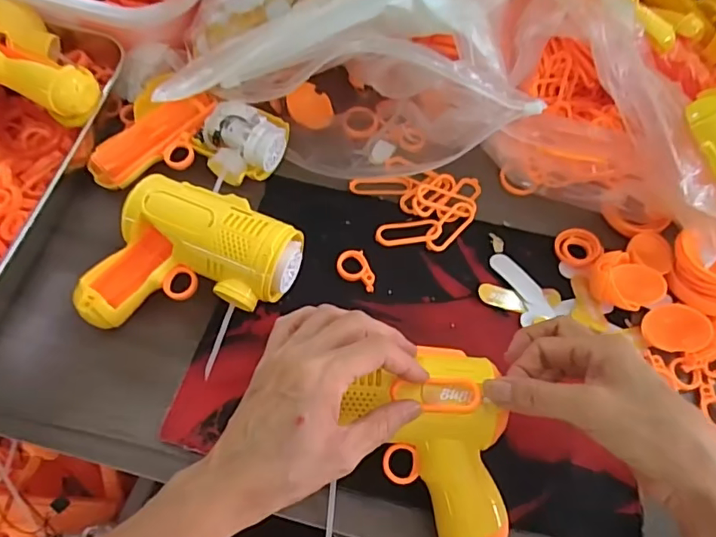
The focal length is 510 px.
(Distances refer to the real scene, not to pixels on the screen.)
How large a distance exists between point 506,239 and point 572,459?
0.17 metres

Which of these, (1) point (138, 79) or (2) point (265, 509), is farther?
(1) point (138, 79)

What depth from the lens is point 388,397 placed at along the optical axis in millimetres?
309

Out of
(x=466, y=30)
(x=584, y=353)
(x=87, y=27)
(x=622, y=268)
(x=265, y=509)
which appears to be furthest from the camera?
(x=87, y=27)

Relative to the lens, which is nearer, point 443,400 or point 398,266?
point 443,400

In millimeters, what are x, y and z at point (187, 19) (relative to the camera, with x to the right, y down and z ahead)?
(-148, -217, 448)

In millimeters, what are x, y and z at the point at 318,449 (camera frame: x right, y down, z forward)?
(-20, 92, 261)

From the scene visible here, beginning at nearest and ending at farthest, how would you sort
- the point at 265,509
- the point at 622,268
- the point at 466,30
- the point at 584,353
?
the point at 265,509 < the point at 584,353 < the point at 466,30 < the point at 622,268

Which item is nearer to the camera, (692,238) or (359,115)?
(692,238)

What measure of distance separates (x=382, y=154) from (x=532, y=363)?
240 mm

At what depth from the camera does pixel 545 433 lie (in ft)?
1.18

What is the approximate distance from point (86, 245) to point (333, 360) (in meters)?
0.28

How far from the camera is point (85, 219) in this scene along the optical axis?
43.5cm

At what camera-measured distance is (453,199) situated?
0.44 meters

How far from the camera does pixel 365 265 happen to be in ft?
1.33

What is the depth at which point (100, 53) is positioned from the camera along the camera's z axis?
1.541 feet

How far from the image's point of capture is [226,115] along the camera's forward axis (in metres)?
0.43

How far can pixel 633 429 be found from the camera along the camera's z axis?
0.824 ft

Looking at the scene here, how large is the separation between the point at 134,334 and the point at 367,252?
187mm

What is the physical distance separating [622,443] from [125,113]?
1.516 ft

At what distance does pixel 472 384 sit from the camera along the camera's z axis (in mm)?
307

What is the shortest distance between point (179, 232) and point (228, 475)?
0.17 m

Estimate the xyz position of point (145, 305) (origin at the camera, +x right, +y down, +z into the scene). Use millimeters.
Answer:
(-159, 28, 385)
